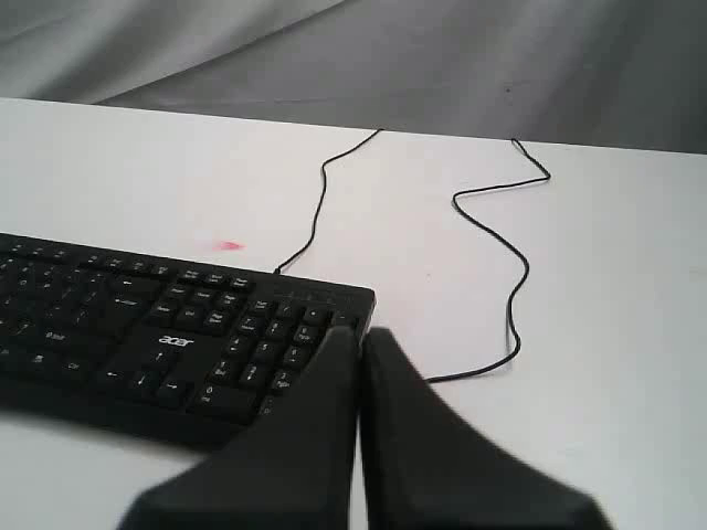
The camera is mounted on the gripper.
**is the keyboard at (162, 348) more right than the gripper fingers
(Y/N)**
N

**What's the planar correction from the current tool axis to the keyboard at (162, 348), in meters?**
0.113 to the left, 0.100 down

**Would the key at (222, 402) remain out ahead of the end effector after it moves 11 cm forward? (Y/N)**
Y

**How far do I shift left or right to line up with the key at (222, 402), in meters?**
0.070 to the left

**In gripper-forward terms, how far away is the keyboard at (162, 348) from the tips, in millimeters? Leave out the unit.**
184

